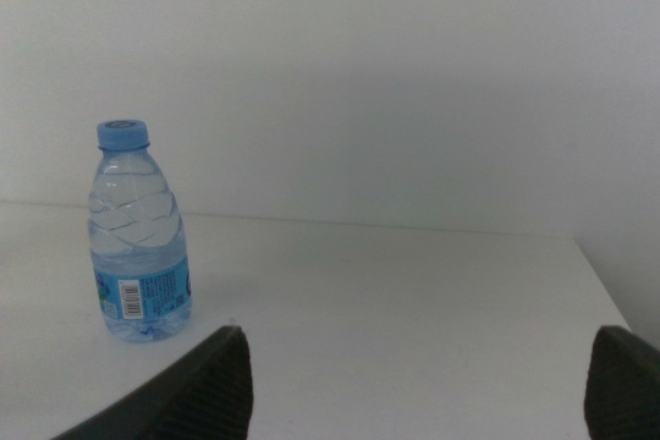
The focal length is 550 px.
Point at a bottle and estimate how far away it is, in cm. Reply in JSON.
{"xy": [137, 230], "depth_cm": 39.3}
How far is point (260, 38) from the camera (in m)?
0.571
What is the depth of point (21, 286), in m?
0.489
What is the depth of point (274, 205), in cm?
65.1
